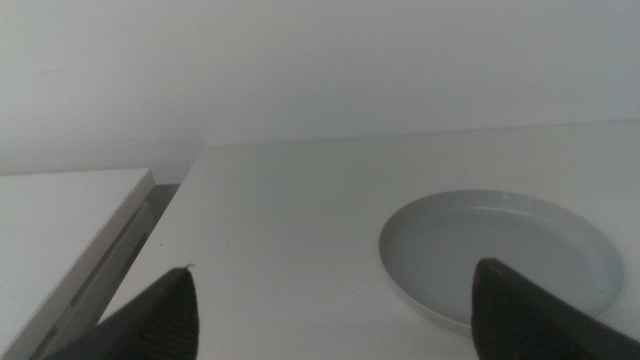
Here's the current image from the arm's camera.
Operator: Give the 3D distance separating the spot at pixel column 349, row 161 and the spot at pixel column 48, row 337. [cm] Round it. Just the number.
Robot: 36
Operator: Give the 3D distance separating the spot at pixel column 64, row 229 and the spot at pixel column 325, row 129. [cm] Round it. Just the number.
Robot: 34
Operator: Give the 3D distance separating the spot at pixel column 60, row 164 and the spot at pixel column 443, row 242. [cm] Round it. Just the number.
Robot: 57
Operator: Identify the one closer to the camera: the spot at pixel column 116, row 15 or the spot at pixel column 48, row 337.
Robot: spot at pixel column 48, row 337
